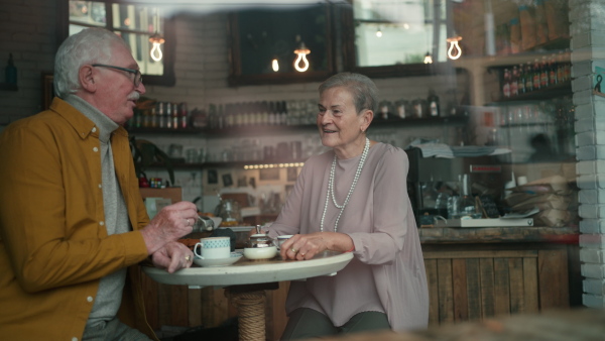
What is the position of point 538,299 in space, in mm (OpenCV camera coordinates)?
(1379, 750, 3379)

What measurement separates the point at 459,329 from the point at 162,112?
24.9 feet

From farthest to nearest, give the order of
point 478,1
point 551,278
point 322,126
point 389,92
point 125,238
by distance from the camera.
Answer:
point 389,92, point 478,1, point 551,278, point 322,126, point 125,238

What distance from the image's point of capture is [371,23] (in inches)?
303

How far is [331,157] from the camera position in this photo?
2664 millimetres

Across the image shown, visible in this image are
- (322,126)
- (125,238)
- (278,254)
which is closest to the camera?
(125,238)

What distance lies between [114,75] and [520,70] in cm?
413

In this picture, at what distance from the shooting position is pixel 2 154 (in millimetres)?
1770

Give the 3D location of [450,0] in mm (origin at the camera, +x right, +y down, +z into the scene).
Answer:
(1816, -2089, 7125)

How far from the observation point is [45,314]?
1750mm

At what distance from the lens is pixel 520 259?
3.40 metres

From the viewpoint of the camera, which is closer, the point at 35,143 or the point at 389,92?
the point at 35,143

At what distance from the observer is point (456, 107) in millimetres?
7211

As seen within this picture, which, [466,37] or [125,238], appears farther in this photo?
[466,37]

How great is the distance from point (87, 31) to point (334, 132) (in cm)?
106

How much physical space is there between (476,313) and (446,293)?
203mm

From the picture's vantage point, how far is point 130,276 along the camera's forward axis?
2.14m

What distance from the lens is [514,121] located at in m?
5.59

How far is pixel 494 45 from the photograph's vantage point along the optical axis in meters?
5.82

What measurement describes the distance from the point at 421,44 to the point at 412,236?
5.58 metres

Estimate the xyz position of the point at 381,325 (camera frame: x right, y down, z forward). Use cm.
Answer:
(30, 59, 220)

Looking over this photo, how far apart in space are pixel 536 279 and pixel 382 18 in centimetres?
502

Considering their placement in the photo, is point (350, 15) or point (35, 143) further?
point (350, 15)
